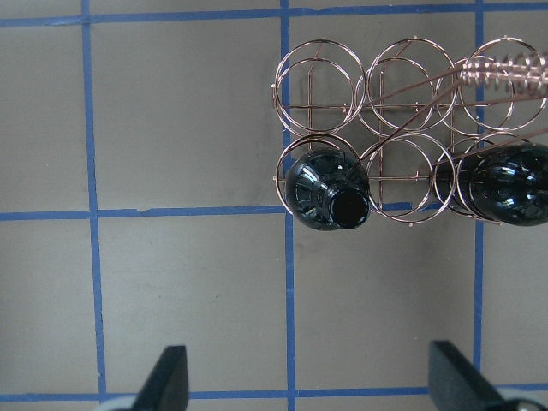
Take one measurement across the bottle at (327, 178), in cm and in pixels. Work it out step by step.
Actual size ≈ 7.0 cm
Edges: (327, 148), (327, 229)
Size in the image = 229 - 148 = 81 px
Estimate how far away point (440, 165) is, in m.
0.450
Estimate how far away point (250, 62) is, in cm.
48.1
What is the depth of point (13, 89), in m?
0.485
